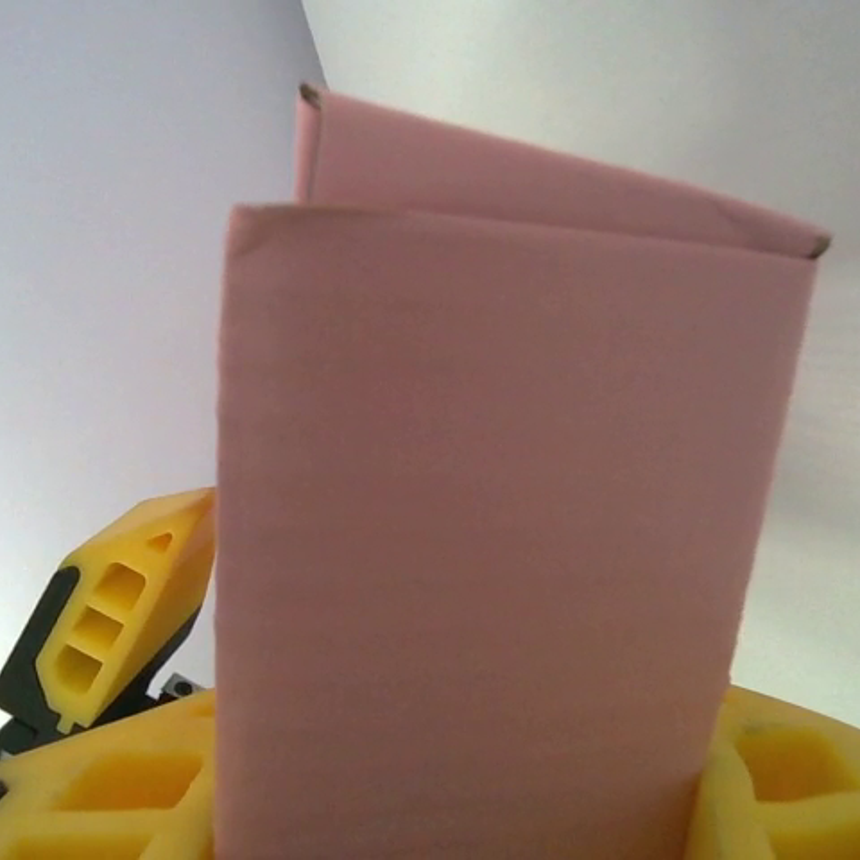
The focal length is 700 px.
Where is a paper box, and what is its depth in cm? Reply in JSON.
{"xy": [504, 520], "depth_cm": 5.6}
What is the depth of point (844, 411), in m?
0.171
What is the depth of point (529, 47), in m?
0.261
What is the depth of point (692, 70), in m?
0.182
